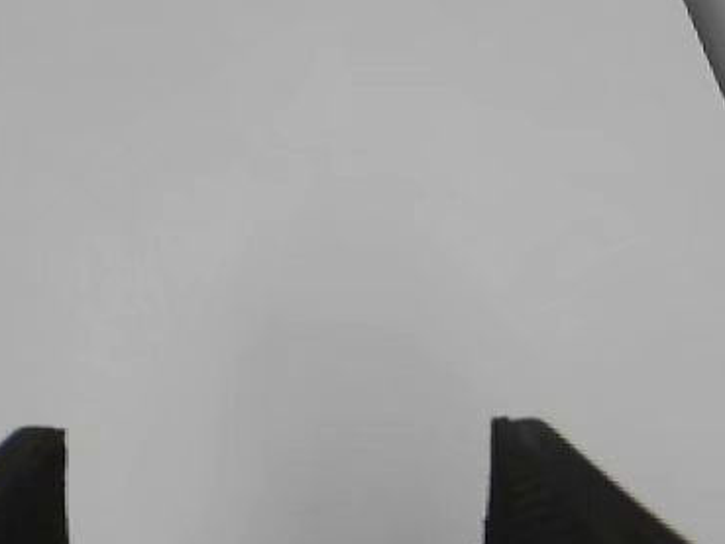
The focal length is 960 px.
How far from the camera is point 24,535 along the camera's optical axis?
0.315ft

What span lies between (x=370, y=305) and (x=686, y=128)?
0.686 ft

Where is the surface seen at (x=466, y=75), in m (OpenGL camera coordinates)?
(0.055, 0.105, -0.523)

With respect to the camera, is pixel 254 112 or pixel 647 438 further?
pixel 254 112

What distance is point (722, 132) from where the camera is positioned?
52.0 cm

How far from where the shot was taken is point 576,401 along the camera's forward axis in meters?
0.408

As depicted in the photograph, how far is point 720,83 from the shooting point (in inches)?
23.50

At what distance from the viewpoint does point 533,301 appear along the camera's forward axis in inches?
17.19

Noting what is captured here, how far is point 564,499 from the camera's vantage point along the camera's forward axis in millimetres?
97

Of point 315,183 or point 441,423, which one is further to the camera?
point 315,183

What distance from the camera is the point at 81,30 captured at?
0.507 metres

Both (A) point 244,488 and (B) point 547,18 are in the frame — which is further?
(B) point 547,18

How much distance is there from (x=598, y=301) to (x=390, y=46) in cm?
18.6

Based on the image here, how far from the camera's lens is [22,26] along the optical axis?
0.504 m

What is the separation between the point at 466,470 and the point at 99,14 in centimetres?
31.4

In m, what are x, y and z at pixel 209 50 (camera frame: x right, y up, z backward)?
(-0.081, 0.118, -0.511)

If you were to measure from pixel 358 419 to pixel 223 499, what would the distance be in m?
0.064

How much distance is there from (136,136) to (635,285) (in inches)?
9.67

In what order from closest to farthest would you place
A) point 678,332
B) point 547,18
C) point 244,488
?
point 244,488, point 678,332, point 547,18

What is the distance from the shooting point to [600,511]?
0.312ft

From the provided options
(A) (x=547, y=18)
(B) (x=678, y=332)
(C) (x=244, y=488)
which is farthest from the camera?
(A) (x=547, y=18)

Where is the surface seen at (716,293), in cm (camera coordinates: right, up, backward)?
(16.0, -1.0, -45.3)

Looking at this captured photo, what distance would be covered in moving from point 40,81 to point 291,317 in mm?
188
